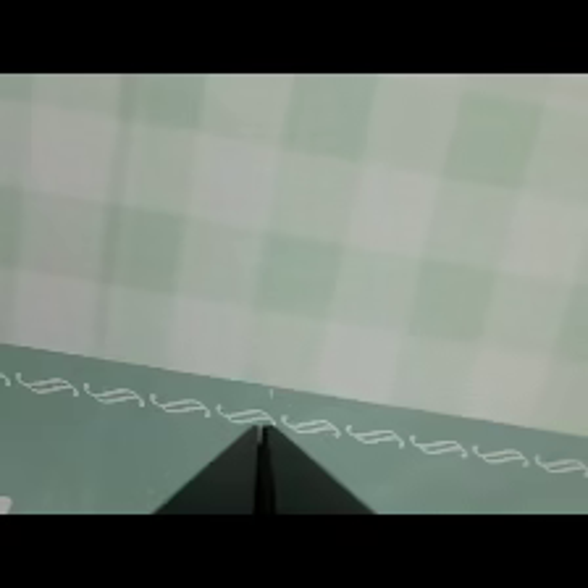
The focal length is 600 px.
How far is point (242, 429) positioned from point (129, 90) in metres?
0.19

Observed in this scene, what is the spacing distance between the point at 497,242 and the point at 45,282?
0.770ft

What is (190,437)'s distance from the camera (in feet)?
1.11

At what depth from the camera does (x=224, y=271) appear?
1.034 feet

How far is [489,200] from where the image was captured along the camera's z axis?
306mm

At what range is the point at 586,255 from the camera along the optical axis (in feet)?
1.03

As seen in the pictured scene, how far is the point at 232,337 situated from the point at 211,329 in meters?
0.01

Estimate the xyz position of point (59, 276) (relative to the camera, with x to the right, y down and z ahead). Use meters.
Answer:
(-0.101, -0.026, 0.310)

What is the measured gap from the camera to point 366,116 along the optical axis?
11.63 inches

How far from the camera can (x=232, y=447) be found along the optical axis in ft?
0.57

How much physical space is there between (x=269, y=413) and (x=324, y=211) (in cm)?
11.4

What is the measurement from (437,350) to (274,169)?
13.1 cm

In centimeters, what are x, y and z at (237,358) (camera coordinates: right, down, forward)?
(-1.0, 1.7, 32.7)

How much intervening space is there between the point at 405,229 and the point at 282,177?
6.9 centimetres

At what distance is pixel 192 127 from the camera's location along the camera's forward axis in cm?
29.6

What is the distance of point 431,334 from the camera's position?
1.069ft

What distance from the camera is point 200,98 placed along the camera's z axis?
0.29m

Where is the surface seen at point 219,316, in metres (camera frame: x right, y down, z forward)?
(-0.019, -0.006, 0.321)
